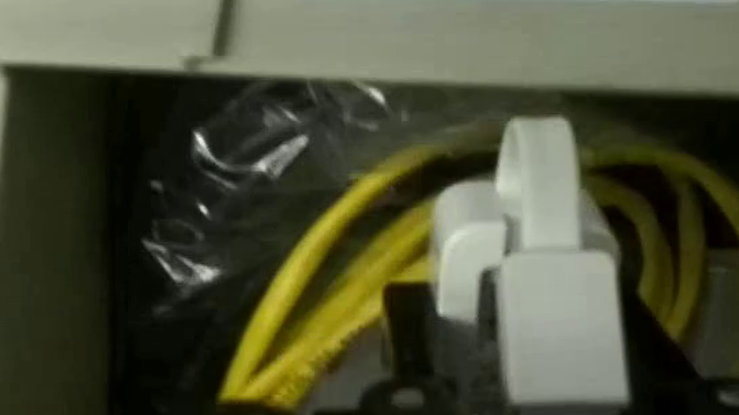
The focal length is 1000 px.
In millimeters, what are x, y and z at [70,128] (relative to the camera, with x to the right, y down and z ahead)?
(-63, -16, 212)

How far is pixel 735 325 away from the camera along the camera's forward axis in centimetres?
24.1

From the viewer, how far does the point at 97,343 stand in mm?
238

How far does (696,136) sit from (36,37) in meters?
0.149

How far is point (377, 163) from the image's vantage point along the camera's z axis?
0.228m

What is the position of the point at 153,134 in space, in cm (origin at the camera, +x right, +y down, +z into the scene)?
(-5.3, -1.8, 24.4)

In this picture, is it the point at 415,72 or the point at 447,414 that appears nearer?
the point at 447,414

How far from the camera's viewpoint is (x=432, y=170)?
22.6cm

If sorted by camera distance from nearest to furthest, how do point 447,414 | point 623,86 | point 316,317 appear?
point 447,414
point 623,86
point 316,317

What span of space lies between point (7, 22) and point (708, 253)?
0.529 feet

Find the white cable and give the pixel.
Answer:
(561, 327)

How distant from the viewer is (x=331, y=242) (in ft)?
0.729

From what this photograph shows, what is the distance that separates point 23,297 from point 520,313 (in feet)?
0.335

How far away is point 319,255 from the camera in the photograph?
22.1cm

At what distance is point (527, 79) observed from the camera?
155 mm

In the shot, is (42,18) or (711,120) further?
(711,120)

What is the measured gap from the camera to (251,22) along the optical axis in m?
0.164

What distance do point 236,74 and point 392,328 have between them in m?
0.047
